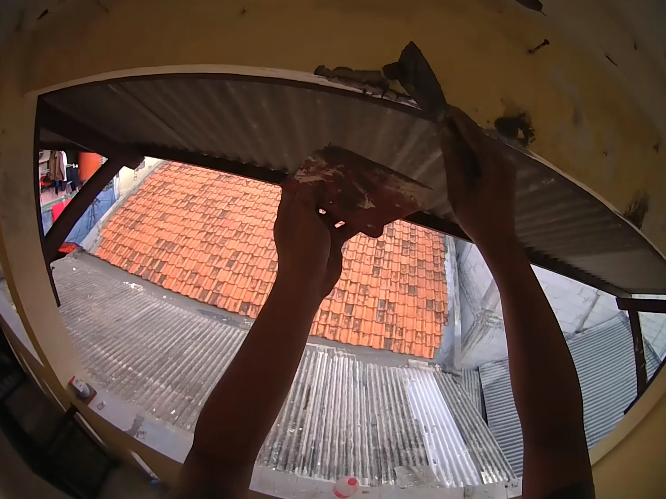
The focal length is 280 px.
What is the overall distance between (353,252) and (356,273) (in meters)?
0.456

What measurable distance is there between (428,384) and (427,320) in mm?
1317

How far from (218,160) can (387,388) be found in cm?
313.6

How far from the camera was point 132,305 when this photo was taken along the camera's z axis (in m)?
3.164

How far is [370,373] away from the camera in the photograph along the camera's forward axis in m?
3.301

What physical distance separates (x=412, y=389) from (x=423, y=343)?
1.127 m

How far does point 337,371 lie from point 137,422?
2723 millimetres

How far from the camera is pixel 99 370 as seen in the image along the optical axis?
1783mm

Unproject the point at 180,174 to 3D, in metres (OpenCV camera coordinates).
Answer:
(-3.764, -1.856, 5.960)

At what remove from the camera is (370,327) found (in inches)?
161.81

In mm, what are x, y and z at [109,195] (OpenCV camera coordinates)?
(-5935, -1456, 5529)

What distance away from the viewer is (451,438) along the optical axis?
2276mm

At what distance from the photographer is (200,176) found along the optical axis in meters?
5.896

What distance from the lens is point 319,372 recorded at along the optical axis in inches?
124.32

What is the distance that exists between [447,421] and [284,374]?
3.254m

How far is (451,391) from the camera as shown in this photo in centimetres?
327.7

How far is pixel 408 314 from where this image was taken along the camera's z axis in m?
4.483

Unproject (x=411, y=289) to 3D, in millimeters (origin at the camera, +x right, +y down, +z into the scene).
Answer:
(1386, 701, 4758)
